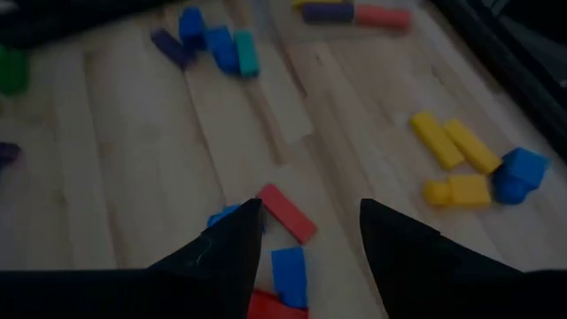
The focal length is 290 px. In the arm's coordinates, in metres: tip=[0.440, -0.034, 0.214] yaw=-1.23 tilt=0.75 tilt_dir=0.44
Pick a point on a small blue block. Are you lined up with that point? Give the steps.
Small blue block: at (524, 165)
Where the gripper would land if lowered vertically: (313, 254)
Offset right in the picture: about 0.229 m
Offset up in the picture: about 0.090 m
Picture right, in the arm's axes = (cos(yaw), sin(yaw)) = (cos(-1.23), sin(-1.23)) = (0.334, -0.942)
Picture up, in the arm's axes = (-sin(yaw), cos(yaw)) = (0.942, 0.334)
Move = offset right * picture right + offset up * picture up = 0.229 * (0.334, -0.942) + 0.090 * (0.942, 0.334) = (0.161, -0.186) m
New position = tip + move = (0.440, -0.034) + (0.161, -0.186) = (0.601, -0.220) m
Distance to move = sqrt(0.161^2 + (-0.186)^2) = 0.246 m
Lined up (within 0.02 m)? 0.246 >= 0.02, so no
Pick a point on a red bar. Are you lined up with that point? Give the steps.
Red bar: at (282, 208)
Where the gripper would land if lowered vertically: (313, 254)
Offset right in the picture: about -0.033 m
Offset up in the picture: about 0.048 m
Picture right, in the arm's axes = (cos(yaw), sin(yaw)) = (cos(-1.23), sin(-1.23)) = (0.334, -0.942)
Picture up, in the arm's axes = (-sin(yaw), cos(yaw)) = (0.942, 0.334)
Move = offset right * picture right + offset up * picture up = -0.033 * (0.334, -0.942) + 0.048 * (0.942, 0.334) = (0.034, 0.047) m
New position = tip + move = (0.440, -0.034) + (0.034, 0.047) = (0.474, 0.013) m
Distance to move = sqrt(0.034^2 + 0.047^2) = 0.058 m
Lined up (within 0.02 m)? 0.058 >= 0.02, so no
